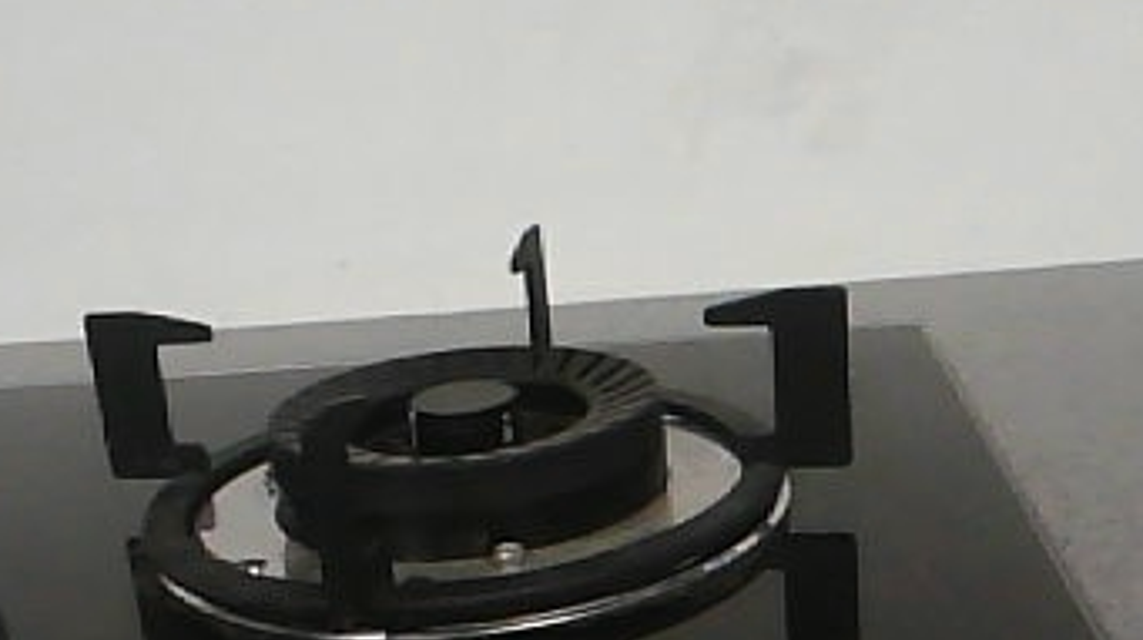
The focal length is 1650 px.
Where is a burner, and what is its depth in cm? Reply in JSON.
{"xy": [454, 494], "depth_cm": 41.1}
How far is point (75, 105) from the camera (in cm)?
70.9
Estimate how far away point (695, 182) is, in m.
0.719
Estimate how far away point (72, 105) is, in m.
0.709
